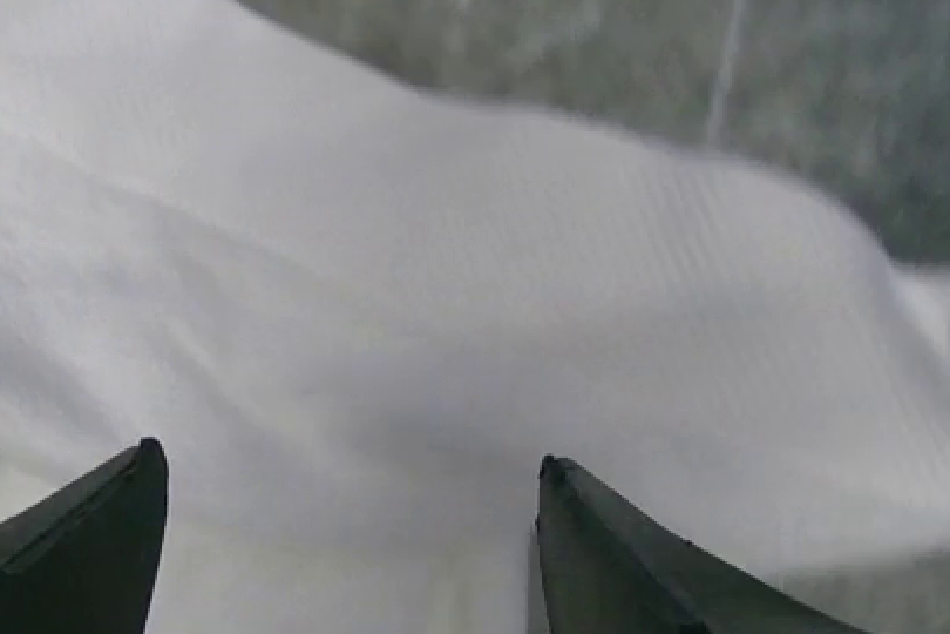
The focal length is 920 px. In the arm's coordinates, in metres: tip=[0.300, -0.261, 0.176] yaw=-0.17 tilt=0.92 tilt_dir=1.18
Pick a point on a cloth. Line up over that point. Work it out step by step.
Cloth: at (111, 214)
Where the gripper would land: (237, 418)
Error right in the image ~ -0.042 m
Error up in the image ~ 0.066 m
Image right, in the arm's axes = (cos(yaw), sin(yaw)) = (cos(-0.17), sin(-0.17)) = (0.986, -0.169)
Image up, in the arm's axes = (-sin(yaw), cos(yaw)) = (0.169, 0.986)
Move = error right * image right + error up * image up = -0.042 * (0.986, -0.169) + 0.066 * (0.169, 0.986) = (-0.030, 0.072) m
New position = tip + move = (0.300, -0.261) + (-0.030, 0.072) = (0.270, -0.189) m
Distance to move = sqrt((-0.030)**2 + 0.072**2) = 0.078 m
Lined up already (within 0.02 m)? 0.078 >= 0.02, so no
